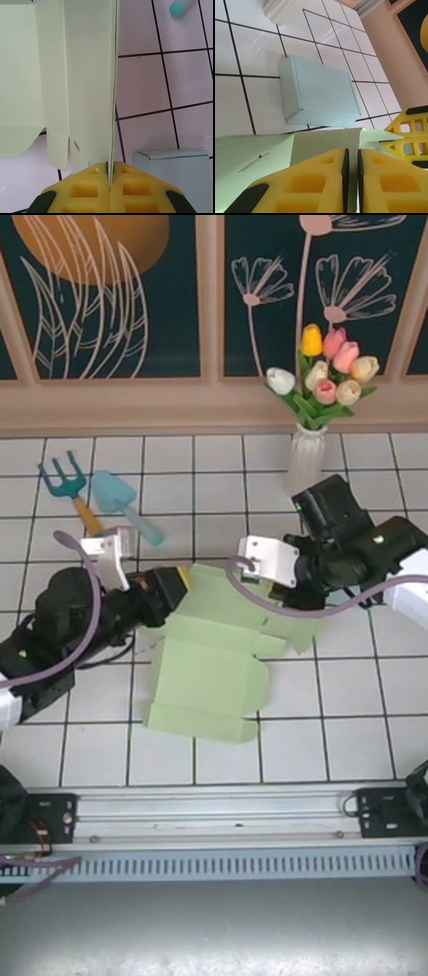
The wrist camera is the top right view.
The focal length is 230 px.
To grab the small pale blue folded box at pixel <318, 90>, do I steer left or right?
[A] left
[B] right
A
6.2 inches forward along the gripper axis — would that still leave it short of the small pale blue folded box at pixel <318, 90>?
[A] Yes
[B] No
A
